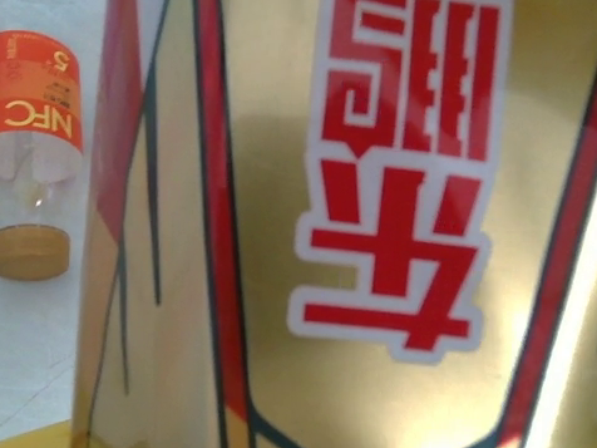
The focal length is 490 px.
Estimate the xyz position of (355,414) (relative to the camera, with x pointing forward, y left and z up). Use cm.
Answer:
(5.2, -0.6, -2.1)

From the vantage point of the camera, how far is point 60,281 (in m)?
0.302

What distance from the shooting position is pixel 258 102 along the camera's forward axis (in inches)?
2.11

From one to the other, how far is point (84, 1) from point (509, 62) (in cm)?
47.5

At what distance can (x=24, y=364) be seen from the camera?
0.271 m

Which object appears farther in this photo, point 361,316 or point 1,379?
point 1,379

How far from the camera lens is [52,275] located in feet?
0.959

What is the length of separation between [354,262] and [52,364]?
275 mm

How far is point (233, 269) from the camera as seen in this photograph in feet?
0.176

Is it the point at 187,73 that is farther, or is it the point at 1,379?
the point at 1,379

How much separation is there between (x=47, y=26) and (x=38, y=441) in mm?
421

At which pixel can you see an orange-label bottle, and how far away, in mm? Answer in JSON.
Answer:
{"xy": [30, 128], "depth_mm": 286}

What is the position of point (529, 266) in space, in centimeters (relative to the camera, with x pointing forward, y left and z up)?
(5.3, -2.5, -0.5)

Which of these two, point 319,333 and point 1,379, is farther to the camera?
point 1,379

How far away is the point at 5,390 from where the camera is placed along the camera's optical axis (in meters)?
0.261

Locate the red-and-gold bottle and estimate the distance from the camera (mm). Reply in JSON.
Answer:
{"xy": [396, 191], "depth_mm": 53}

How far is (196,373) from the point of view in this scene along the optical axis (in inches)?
2.11

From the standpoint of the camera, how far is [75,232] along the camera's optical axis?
32.2 cm
